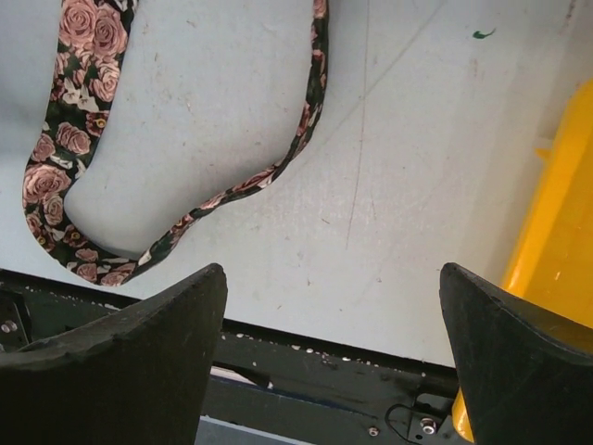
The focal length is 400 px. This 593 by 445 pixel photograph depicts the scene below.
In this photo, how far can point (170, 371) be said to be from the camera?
0.336 ft

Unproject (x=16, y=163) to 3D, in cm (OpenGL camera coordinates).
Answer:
(-24.5, 5.2, -37.2)

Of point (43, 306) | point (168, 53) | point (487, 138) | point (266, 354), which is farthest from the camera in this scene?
point (43, 306)

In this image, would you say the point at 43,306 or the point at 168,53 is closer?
the point at 168,53

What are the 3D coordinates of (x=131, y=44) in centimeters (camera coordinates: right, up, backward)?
(-11.7, 12.7, -29.4)

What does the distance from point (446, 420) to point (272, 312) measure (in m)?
0.178

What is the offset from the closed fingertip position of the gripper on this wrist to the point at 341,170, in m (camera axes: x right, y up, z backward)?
(0.019, 0.055, -0.135)

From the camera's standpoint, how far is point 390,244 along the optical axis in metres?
0.294

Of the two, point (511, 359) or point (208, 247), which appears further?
point (208, 247)

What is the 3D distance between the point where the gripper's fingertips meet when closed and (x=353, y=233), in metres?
0.155

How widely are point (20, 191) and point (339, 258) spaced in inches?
11.75

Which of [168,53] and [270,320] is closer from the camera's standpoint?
[168,53]

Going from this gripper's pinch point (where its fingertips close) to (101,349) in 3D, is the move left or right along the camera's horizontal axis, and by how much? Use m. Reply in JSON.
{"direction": "left", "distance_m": 0.050}

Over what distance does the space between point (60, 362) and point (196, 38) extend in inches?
10.19

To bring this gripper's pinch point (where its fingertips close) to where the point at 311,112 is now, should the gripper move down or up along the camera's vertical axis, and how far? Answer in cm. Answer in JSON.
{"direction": "up", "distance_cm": 9.1}

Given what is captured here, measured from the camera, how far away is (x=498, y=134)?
24.2 centimetres

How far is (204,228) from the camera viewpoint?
339 millimetres

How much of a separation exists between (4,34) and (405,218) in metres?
0.333

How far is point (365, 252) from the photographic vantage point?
303 millimetres

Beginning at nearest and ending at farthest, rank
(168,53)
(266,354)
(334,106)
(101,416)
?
(101,416)
(334,106)
(168,53)
(266,354)

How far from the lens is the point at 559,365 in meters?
0.065

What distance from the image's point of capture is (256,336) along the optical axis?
371mm

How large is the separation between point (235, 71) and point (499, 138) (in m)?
0.181

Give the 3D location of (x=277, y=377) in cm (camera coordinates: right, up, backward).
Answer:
(-1.7, -14.8, -38.1)

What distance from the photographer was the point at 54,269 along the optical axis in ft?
1.355

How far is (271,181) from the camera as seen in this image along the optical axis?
0.291m

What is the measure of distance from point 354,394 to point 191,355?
285mm
